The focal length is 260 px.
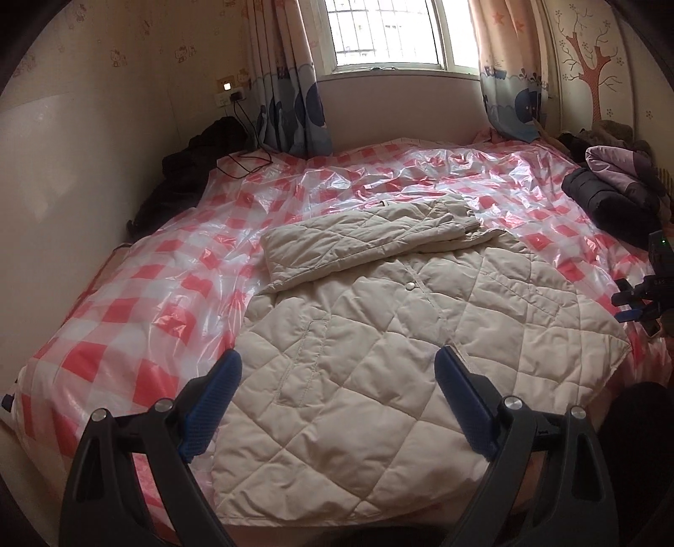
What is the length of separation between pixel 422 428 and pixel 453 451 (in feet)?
0.12

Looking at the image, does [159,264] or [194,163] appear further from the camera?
[194,163]

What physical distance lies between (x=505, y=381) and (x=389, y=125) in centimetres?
121.5

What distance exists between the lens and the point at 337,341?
0.32m

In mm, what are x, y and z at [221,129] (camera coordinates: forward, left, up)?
(887, 499, 653)

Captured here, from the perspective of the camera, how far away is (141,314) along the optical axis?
0.931 feet

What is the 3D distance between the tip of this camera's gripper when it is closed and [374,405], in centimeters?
14.1

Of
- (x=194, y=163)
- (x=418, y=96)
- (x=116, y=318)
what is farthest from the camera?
(x=418, y=96)

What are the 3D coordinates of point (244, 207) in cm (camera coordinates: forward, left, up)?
(74.9, 29.3, 23.3)

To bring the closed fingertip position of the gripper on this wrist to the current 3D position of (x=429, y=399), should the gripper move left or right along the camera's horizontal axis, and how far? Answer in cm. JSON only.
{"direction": "right", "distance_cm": 9.1}

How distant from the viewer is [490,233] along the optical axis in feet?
1.52

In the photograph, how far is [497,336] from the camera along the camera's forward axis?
0.28 metres

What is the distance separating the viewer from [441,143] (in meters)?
1.11

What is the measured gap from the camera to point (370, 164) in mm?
933

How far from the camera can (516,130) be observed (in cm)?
95.8

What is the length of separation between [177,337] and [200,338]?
0.136ft

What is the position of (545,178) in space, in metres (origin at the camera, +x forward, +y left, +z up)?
(0.731, -0.836, 0.419)

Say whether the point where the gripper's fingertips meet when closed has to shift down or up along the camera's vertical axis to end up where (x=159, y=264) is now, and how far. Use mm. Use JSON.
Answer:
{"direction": "up", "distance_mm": 68}

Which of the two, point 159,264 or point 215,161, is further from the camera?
point 215,161

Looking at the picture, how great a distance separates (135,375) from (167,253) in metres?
0.31

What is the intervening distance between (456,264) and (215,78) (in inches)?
51.06

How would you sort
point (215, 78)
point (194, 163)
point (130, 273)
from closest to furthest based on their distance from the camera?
1. point (130, 273)
2. point (194, 163)
3. point (215, 78)

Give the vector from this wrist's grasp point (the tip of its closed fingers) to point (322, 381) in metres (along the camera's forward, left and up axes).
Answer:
(0.145, 0.017, -0.076)

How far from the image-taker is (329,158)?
100.6 cm

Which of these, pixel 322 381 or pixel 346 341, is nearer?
pixel 322 381

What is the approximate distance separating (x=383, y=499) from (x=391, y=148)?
1162mm

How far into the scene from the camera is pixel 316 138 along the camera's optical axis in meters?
0.99
